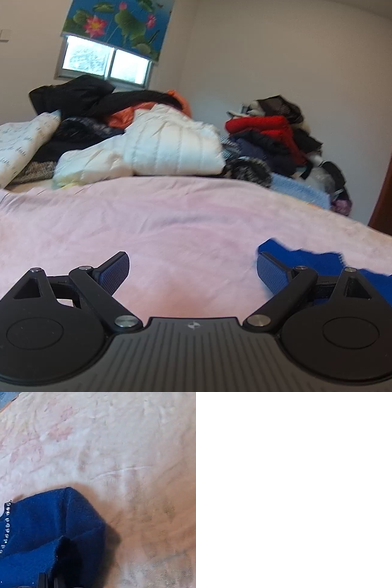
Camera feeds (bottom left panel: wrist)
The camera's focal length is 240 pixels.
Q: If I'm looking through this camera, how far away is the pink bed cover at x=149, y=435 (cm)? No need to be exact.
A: The depth is 20 centimetres.
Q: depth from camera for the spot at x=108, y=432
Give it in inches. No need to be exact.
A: 9 inches, roughly.
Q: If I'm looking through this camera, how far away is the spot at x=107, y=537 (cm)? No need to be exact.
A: Estimated at 18 centimetres.
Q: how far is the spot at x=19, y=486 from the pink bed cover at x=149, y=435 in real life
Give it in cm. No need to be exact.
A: Roughly 18 centimetres.
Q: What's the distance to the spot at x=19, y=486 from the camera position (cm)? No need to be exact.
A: 29 centimetres.
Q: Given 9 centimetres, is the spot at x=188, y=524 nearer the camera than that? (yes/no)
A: No.
